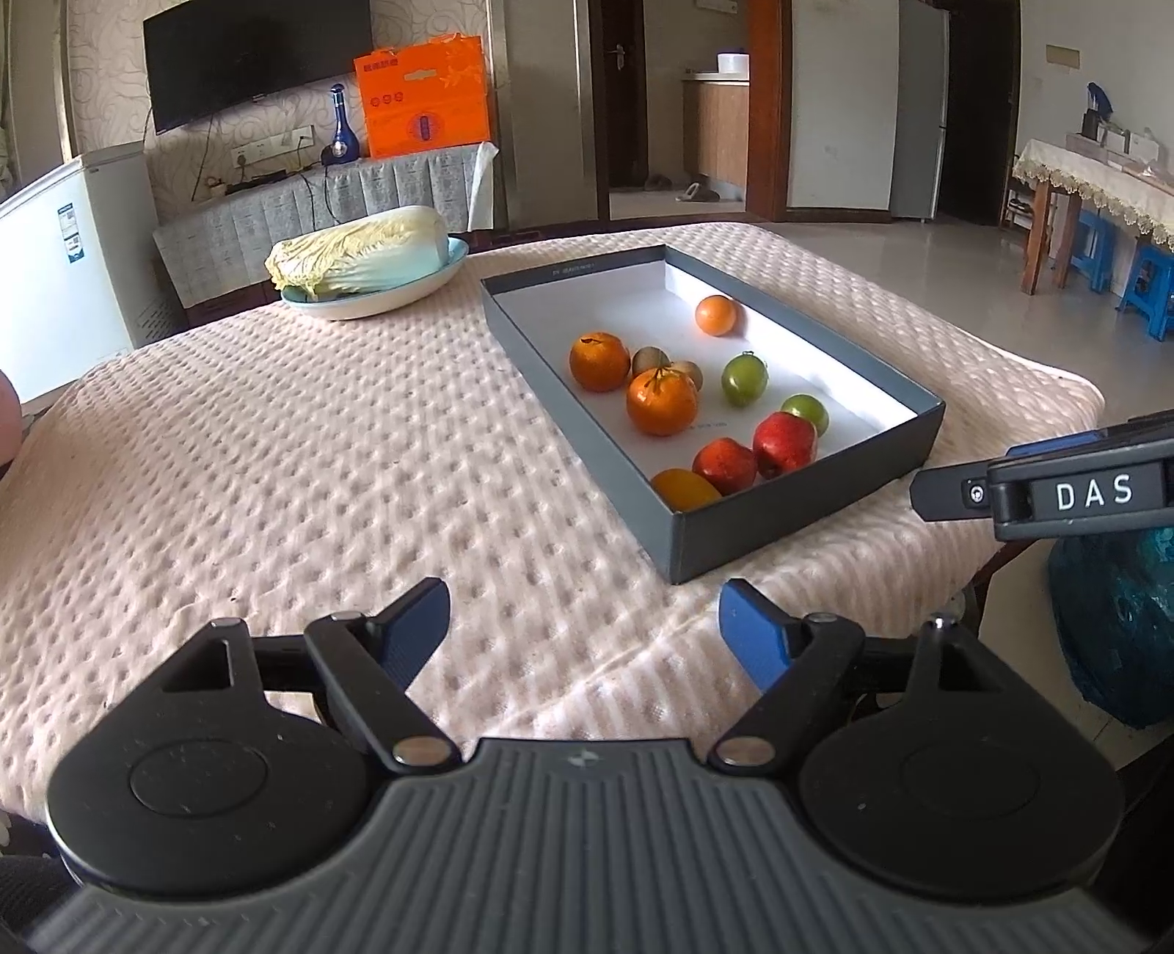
**Which of the small round fruit at [601, 362] or the box at [422, 94] would be the wrong answer to 'which is smaller in real life?'**
the box

**After a horizontal flip (left swapped with right), which half of the image would the cabbage be in, left or right?**
right

**If the rule is 'grab the cabbage unless it is farther from the camera than the small round fruit at [601, 362]', should the cabbage be grabbed?**
no

**If a gripper is opened to exactly fit the small round fruit at [601, 362] and then used on the box at [422, 94], would the opening be too narrow or too wide?**
too narrow

**If the camera wanted to lean toward the cabbage, which way would it lean, left or right?**
left

**If a fog effect that thickens with distance were added to this image, which of the small round fruit at [601, 362] or the cabbage would look more washed out?**
the cabbage

